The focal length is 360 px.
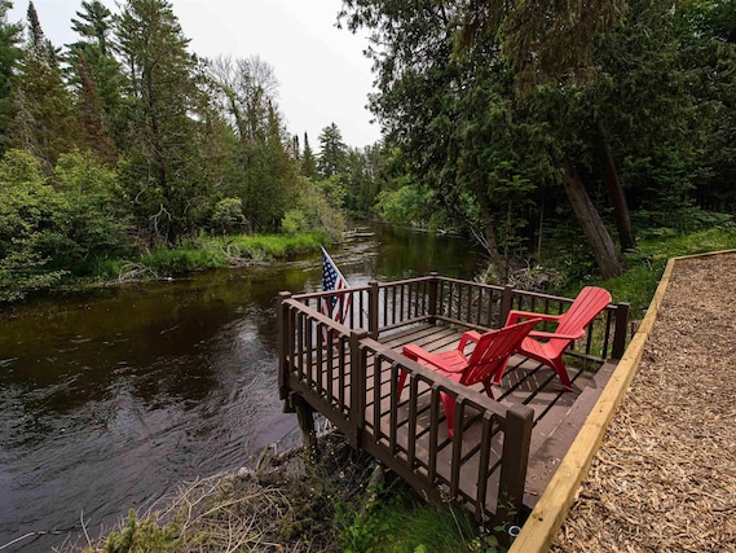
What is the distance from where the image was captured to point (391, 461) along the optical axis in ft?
7.78

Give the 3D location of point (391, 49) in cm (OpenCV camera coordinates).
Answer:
(55, -516, 810)

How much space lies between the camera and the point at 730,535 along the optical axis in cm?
134

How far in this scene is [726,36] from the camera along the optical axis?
10.7 meters

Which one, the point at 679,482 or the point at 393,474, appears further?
the point at 393,474

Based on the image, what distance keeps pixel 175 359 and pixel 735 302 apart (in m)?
8.15

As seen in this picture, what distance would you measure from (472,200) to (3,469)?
10034mm

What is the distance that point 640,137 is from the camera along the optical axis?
640 cm

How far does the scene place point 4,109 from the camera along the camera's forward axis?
1674 cm

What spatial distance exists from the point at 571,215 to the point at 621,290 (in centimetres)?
457

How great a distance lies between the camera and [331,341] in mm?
2860

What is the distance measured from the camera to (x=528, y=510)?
1.70 m

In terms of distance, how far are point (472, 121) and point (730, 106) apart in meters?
5.36

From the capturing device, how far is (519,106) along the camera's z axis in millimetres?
5706

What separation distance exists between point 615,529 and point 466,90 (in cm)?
752

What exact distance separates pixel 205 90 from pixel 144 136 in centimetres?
318

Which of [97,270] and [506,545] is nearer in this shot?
[506,545]

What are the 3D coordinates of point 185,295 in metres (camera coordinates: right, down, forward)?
(-5.15, 0.55, 10.40)

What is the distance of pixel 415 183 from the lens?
9.44 meters

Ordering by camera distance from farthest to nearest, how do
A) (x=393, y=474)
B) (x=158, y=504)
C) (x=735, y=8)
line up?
(x=735, y=8) → (x=158, y=504) → (x=393, y=474)

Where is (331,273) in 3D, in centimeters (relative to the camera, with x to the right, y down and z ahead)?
(-48, -4, 493)

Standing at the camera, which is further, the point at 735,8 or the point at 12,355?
the point at 735,8

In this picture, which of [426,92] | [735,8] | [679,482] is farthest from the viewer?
[735,8]
